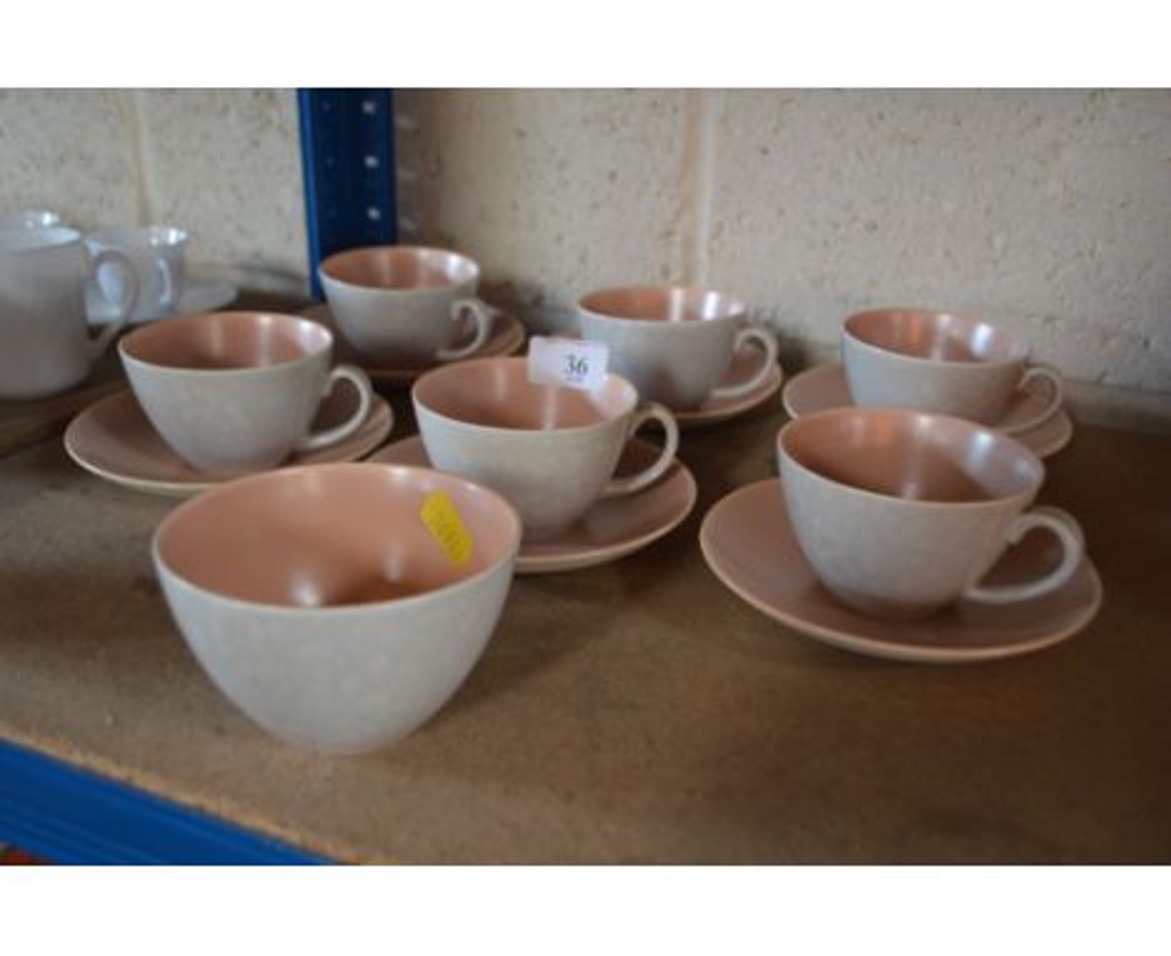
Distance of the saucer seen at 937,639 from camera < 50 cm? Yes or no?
No.
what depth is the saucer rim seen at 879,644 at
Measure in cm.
58.7 cm.
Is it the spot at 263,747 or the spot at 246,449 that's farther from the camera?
The spot at 246,449.
